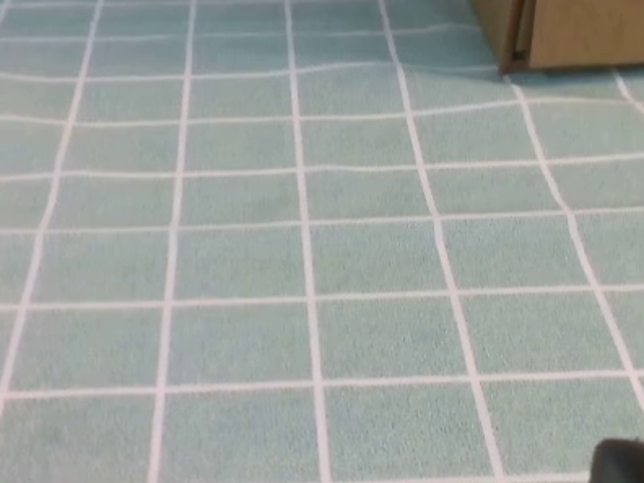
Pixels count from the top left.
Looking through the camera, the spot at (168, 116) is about 16.3 in away.
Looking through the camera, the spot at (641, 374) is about 11.6 in away.
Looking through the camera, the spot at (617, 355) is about 11.9 in away.
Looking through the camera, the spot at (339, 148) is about 15.5 in away.
